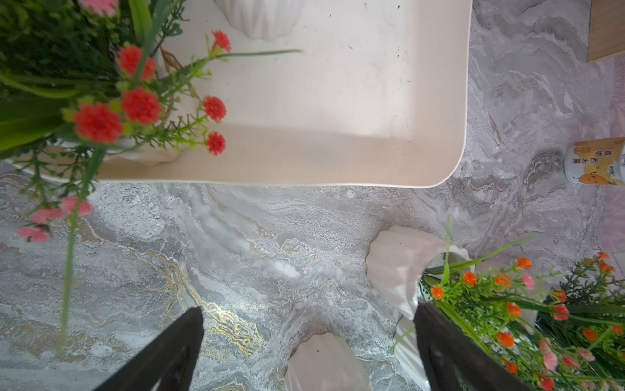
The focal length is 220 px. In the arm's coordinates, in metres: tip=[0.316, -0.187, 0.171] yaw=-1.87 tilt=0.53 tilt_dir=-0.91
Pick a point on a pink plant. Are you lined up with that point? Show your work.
Pink plant: pixel (68, 202)
Going straight down, the gripper lands at: (266, 234)
Error right in the image ≈ -0.096 m
Error up in the image ≈ 0.047 m
Image right, in the arm's axes = (cos(yaw), sin(yaw)) = (cos(-1.87), sin(-1.87)) = (-0.295, -0.956)
Image up, in the arm's axes = (-sin(yaw), cos(yaw)) = (0.956, -0.295)
Move = error right · image right + error up · image up = -0.096 · (-0.295, -0.956) + 0.047 · (0.956, -0.295) = (0.073, 0.078) m
New position = tip + move = (0.316, -0.187) + (0.073, 0.078) = (0.389, -0.109) m
Distance to move = √(0.073² + 0.078²) = 0.107 m
Lined up (within 0.02 m)? 0.107 ≥ 0.02, so no
